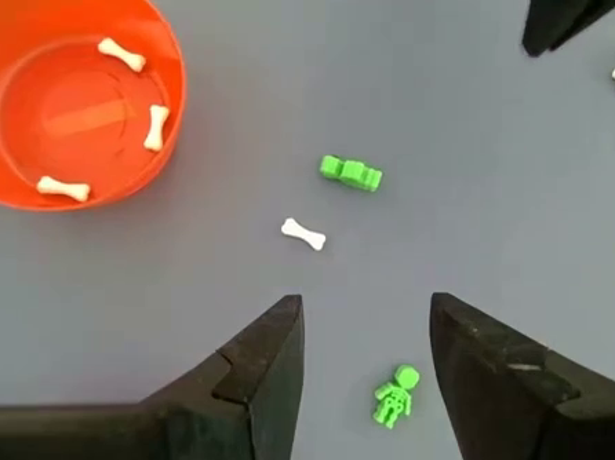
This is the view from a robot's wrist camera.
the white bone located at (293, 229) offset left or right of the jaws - 0.028 meters left
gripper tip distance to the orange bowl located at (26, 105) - 0.232 meters
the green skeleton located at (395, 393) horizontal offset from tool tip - 0.028 meters right
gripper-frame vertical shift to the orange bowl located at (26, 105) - 0.042 meters up
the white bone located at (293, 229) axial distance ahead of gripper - 0.145 meters
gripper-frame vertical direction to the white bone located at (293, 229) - down
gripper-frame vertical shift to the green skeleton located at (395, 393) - 0.106 meters down
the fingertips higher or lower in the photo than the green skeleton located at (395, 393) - higher
